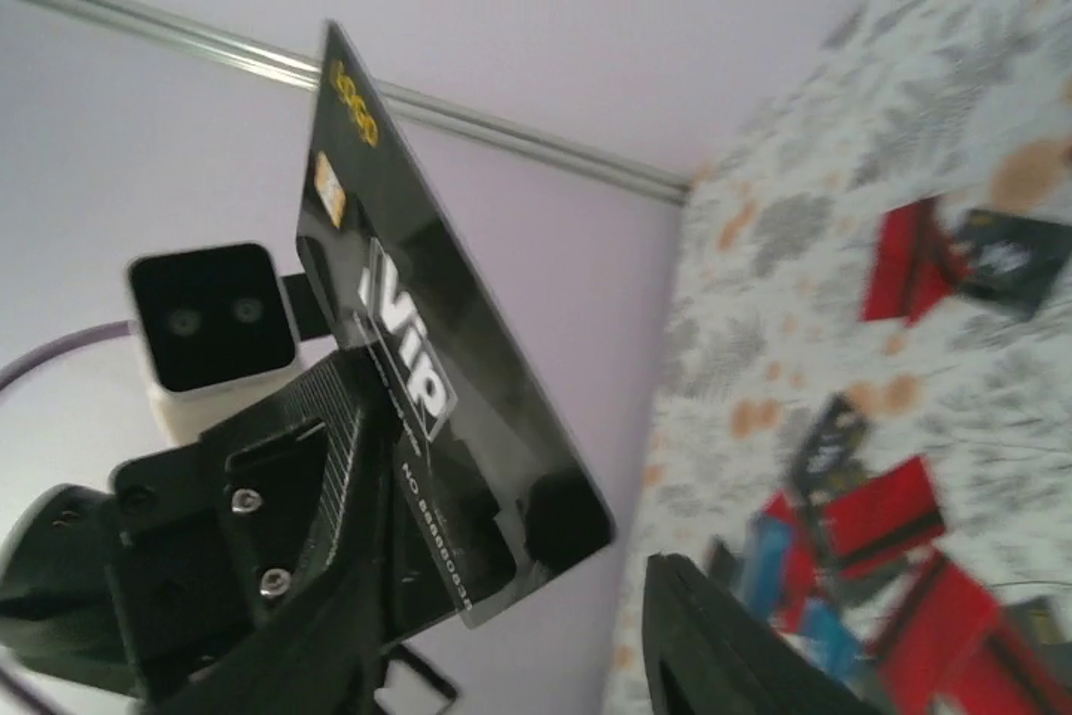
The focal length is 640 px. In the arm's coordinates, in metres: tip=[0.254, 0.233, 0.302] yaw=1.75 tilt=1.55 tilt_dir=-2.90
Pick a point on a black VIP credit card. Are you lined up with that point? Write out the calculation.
Black VIP credit card: at (496, 484)
Spot straight below the gripper: (519, 590)
Error right in the picture ≈ 0.017 m (as if seen from straight overhead; perspective puts the point's pixel left of the landing spot)
Error up in the picture ≈ 0.000 m
Picture right, in the arm's axes = (cos(yaw), sin(yaw)) = (cos(1.75), sin(1.75)) = (-0.178, 0.984)
Picture up, in the arm's axes = (-sin(yaw), cos(yaw)) = (-0.984, -0.178)
Move = error right · picture right + error up · picture up = 0.017 · (-0.178, 0.984) + 0.000 · (-0.984, -0.178) = (-0.003, 0.017) m
Target = tip + move = (0.254, 0.233) + (-0.003, 0.017) = (0.251, 0.250) m
Length of the move = √((-0.003)² + 0.017²) = 0.017 m
Lined up (within 0.02 m)? 0.017 < 0.02, so yes
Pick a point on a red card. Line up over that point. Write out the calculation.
Red card: at (943, 618)
Spot straight below the gripper: (519, 590)
Error right in the picture ≈ -0.133 m (as if seen from straight overhead; perspective puts the point's pixel right of the landing spot)
Error up in the picture ≈ 0.173 m (as if seen from straight overhead; perspective puts the point's pixel below the landing spot)
Picture right, in the arm's axes = (cos(yaw), sin(yaw)) = (cos(1.75), sin(1.75)) = (-0.178, 0.984)
Picture up, in the arm's axes = (-sin(yaw), cos(yaw)) = (-0.984, -0.178)
Move = error right · picture right + error up · picture up = -0.133 · (-0.178, 0.984) + 0.173 · (-0.984, -0.178) = (-0.147, -0.162) m
Target = tip + move = (0.254, 0.233) + (-0.147, -0.162) = (0.107, 0.071) m
Length of the move = √((-0.147)² + (-0.162)²) = 0.219 m
Lined up to begin with (within 0.02 m)? 0.219 ≥ 0.02, so no
